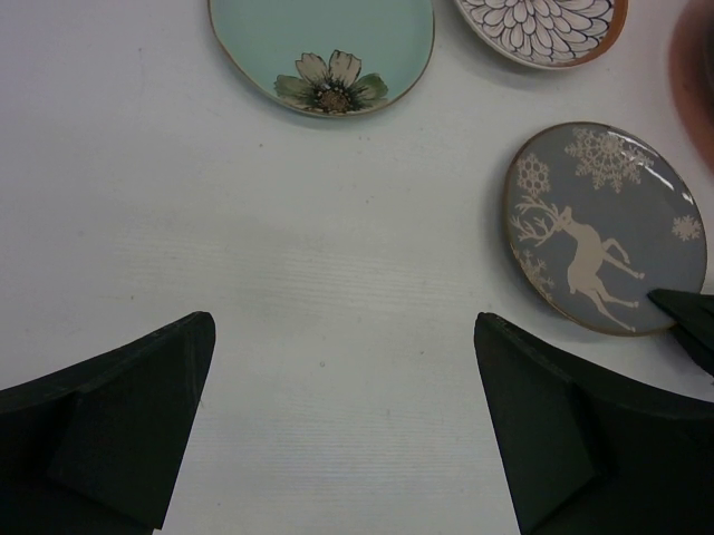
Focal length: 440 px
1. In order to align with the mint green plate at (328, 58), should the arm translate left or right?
left
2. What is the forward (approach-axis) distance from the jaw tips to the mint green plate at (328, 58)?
approx. 30.3 cm
